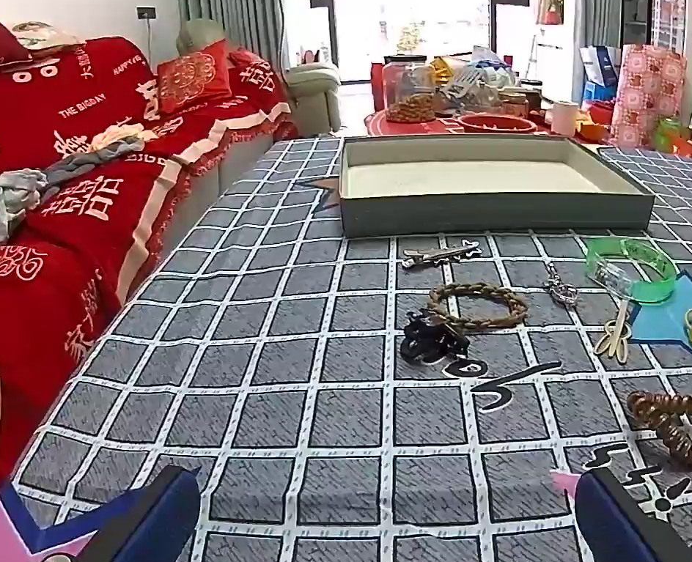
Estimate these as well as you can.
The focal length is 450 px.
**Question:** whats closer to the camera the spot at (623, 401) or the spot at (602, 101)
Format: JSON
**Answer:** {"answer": "spot at (623, 401)"}

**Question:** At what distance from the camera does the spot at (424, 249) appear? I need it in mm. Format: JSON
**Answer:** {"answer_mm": 346}

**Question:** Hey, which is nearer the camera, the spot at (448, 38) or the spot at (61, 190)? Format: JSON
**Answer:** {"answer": "spot at (61, 190)"}

